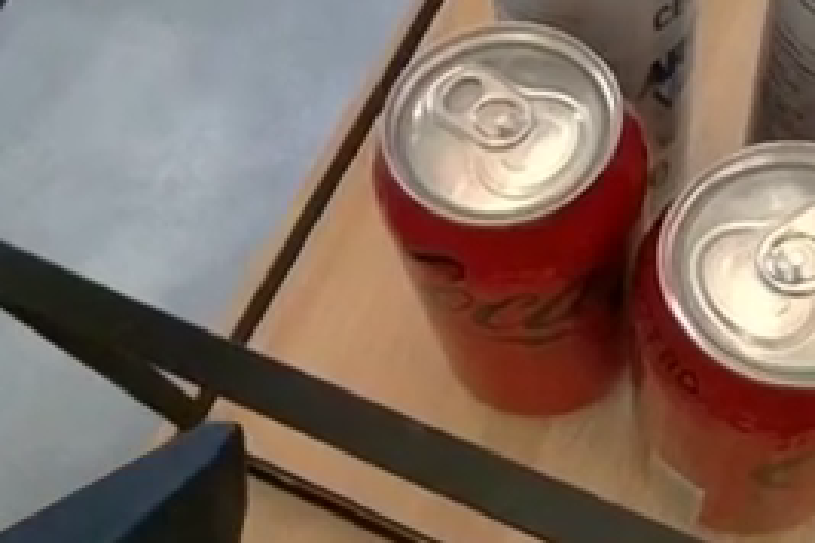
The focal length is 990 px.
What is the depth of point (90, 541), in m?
0.075
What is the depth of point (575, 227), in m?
0.218
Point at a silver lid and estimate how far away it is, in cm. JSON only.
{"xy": [502, 117], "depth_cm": 22.4}
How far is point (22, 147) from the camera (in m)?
1.513
